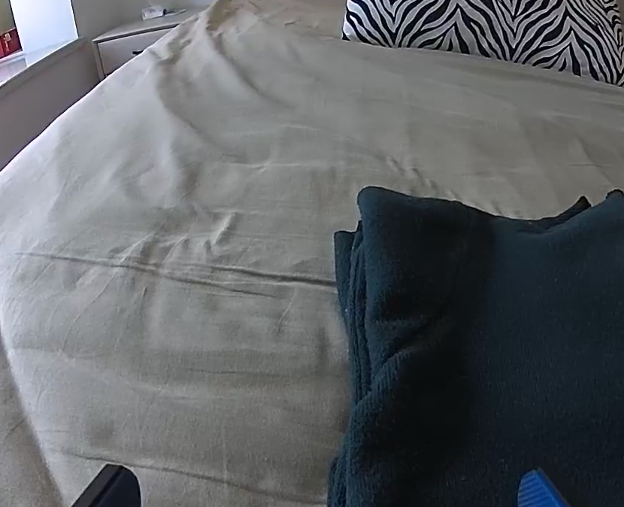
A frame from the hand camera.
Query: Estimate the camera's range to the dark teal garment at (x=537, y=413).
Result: I'd say 177 mm.
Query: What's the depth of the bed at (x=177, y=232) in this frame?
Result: Maybe 315 mm.
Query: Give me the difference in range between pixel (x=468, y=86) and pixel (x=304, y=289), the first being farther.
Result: Around 297 mm deeper.
